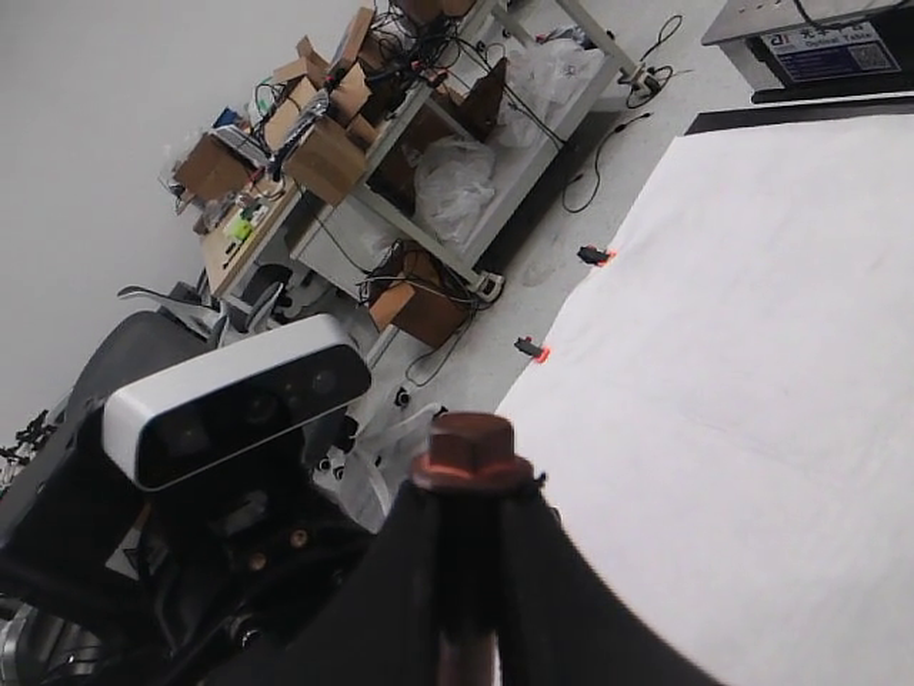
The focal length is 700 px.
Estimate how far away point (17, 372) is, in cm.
343.0
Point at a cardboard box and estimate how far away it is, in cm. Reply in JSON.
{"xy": [324, 163], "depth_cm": 200.7}
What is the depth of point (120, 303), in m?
3.56
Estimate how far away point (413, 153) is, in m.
2.54
